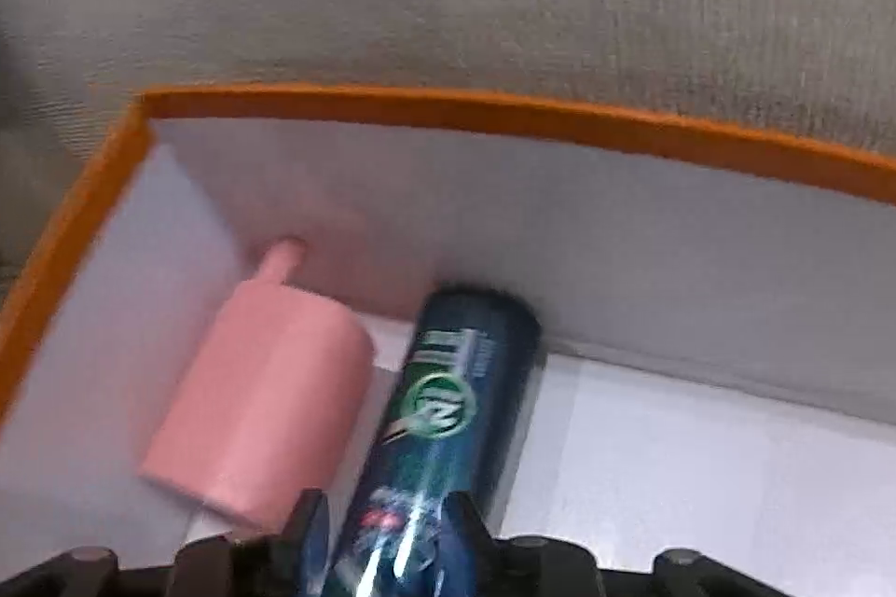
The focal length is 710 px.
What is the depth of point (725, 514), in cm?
18.8
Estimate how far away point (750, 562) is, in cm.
18.0
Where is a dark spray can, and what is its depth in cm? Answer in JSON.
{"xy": [398, 553], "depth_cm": 16.5}
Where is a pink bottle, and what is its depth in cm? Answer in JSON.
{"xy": [264, 410], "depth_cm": 20.7}
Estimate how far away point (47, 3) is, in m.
0.199
